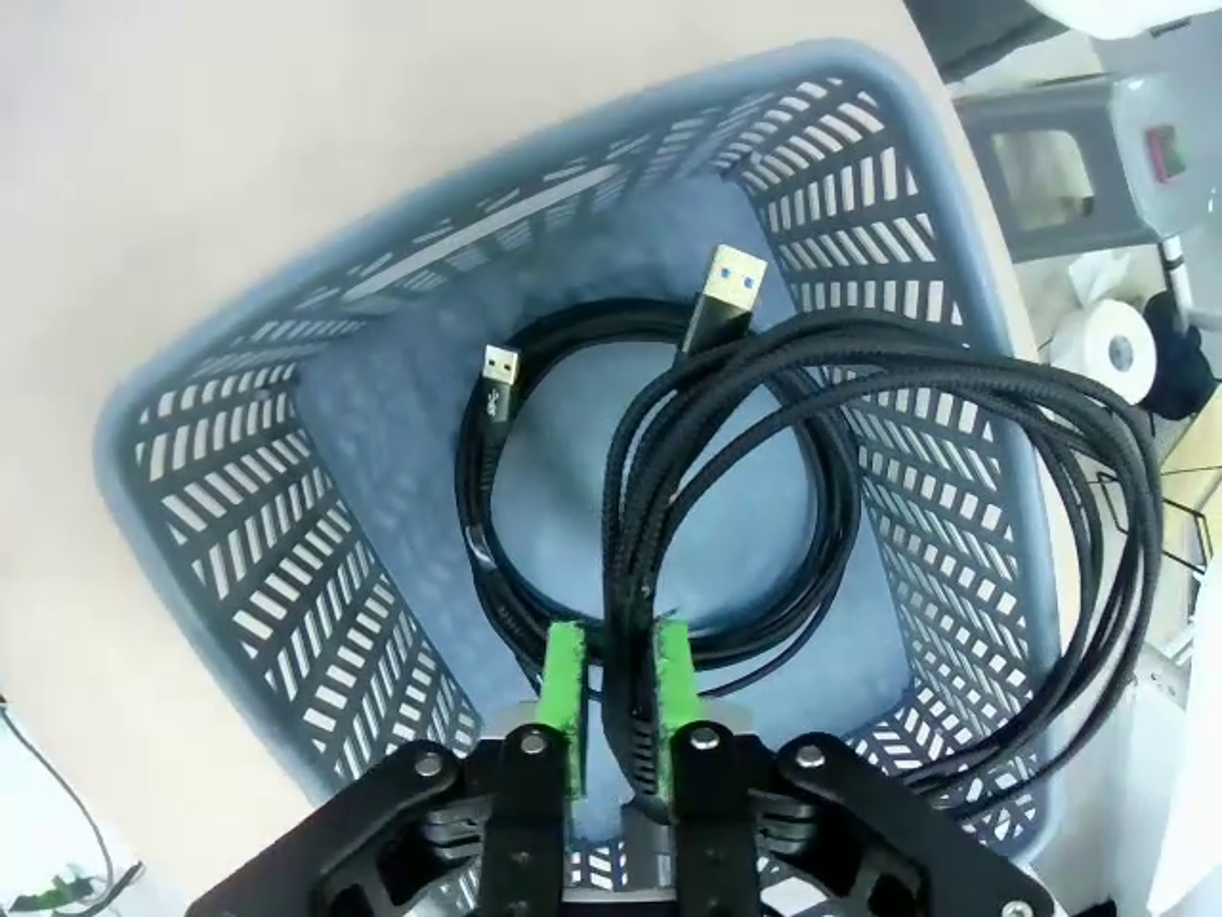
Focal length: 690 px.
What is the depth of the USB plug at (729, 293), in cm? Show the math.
True size: about 2.2 cm
Endpoints: (710, 346), (744, 253)
Size in the image = sqrt((744 - 710)^2 + (346 - 253)^2) = 99 px
Distance from the camera = focal length * true size / size in the image = 690 * 2.2 / 99 = 15.3 cm
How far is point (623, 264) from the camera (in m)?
0.260
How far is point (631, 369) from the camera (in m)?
0.272
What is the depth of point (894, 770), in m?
0.295
